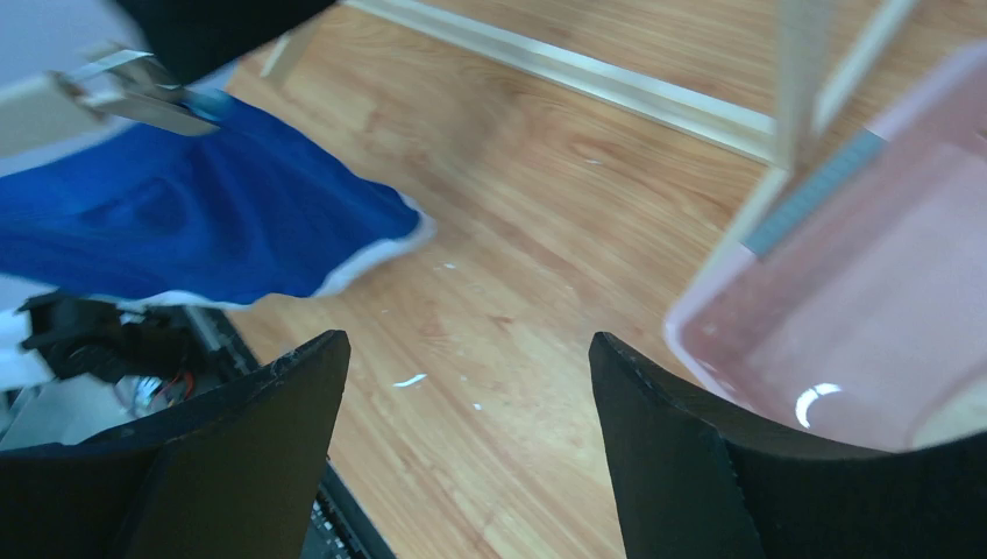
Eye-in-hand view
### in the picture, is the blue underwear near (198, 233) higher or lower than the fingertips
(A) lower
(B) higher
B

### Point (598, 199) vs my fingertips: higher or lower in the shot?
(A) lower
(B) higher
B

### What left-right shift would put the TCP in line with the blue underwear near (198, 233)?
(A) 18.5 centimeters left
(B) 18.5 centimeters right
A

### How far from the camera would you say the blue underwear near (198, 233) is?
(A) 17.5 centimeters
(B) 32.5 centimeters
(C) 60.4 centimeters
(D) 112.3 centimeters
B

